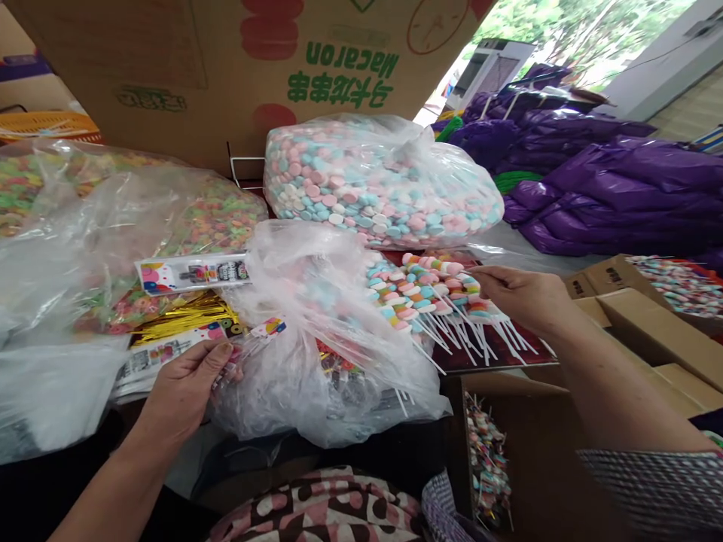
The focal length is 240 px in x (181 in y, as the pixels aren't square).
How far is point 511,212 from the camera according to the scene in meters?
2.004

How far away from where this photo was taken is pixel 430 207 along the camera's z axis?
1.442 ft

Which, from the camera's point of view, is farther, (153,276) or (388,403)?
(388,403)

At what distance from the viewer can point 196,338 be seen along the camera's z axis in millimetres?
284

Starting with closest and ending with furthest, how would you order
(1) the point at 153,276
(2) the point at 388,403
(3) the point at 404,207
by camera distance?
(1) the point at 153,276
(2) the point at 388,403
(3) the point at 404,207

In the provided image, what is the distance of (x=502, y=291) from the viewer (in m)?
0.309

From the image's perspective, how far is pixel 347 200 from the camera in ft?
1.306

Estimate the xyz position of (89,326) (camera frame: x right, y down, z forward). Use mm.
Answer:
(-339, 93, 233)

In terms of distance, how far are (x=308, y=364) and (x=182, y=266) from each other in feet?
0.790

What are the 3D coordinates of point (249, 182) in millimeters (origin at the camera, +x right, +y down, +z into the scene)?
(-333, -347, 645)

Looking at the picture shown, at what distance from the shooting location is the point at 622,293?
1142 millimetres

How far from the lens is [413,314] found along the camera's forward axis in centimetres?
37.5

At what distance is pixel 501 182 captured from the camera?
88.46 inches

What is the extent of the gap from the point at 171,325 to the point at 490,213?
0.604 m

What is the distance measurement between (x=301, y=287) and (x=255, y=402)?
0.577ft

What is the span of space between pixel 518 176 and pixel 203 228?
2.536m

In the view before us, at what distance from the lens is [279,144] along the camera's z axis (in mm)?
401

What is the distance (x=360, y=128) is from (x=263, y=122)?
20.1cm

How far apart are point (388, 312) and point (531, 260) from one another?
1.960 meters

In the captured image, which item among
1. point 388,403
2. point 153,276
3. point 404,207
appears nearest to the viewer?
point 153,276

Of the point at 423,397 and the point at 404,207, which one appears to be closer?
the point at 423,397

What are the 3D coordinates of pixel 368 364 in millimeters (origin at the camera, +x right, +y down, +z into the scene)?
(5, 152, 296)

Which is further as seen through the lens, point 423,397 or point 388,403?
point 388,403
